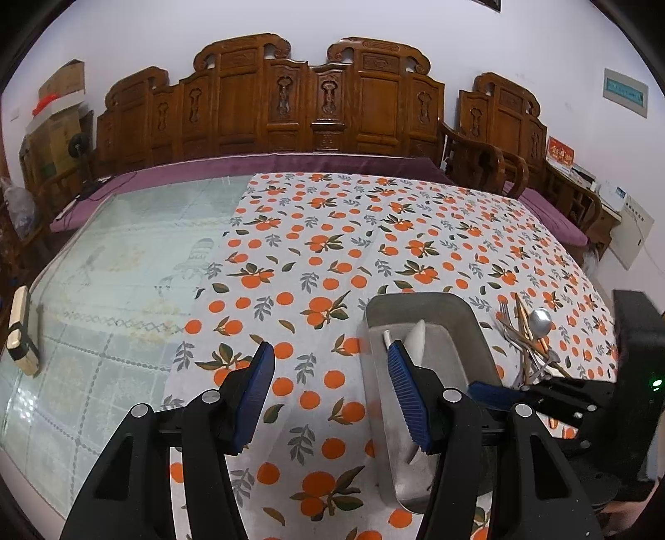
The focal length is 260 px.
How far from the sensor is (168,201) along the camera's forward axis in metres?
0.518

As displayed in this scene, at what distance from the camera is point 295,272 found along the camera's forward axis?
1.158 ft

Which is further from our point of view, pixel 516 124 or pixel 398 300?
pixel 516 124

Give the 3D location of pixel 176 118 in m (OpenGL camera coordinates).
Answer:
(-0.849, 0.893, -0.980)

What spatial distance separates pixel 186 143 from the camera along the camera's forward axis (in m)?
1.063

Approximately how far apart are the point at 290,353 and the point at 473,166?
0.992 meters

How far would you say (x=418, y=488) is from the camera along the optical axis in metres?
0.164

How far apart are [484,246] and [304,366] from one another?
40.9 cm

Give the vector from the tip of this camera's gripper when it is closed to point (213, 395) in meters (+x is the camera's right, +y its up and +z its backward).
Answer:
(-0.043, -0.006, 0.052)

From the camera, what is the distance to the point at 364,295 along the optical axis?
1.078 ft

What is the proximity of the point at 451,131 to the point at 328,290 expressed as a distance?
1104mm

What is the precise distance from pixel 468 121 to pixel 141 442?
1.595 m

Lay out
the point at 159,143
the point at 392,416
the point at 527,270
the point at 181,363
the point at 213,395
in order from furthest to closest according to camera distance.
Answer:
the point at 159,143 > the point at 527,270 > the point at 181,363 > the point at 392,416 > the point at 213,395

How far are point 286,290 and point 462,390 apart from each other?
0.247m

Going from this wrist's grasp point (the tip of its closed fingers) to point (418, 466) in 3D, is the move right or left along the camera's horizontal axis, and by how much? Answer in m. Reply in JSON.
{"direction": "right", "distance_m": 0.079}

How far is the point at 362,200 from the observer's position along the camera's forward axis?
52.3 centimetres

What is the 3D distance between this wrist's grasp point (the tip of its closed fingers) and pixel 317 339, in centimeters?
15.2

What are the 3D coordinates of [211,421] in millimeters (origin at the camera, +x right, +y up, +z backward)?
(-40, -46, -68)

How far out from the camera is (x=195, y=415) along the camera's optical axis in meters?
0.068

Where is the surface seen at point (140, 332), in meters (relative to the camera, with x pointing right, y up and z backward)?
(-0.254, -0.066, -0.265)

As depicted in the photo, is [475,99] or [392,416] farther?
[475,99]

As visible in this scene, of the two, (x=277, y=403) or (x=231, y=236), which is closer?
(x=277, y=403)

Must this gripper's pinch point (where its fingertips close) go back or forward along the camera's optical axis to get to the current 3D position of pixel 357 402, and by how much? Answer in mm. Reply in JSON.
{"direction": "forward", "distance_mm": 98}

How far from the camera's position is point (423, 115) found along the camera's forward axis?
104.7cm

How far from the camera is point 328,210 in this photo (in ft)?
1.588

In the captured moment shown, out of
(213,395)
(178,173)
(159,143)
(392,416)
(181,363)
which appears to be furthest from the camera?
(159,143)

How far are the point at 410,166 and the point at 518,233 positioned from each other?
690mm
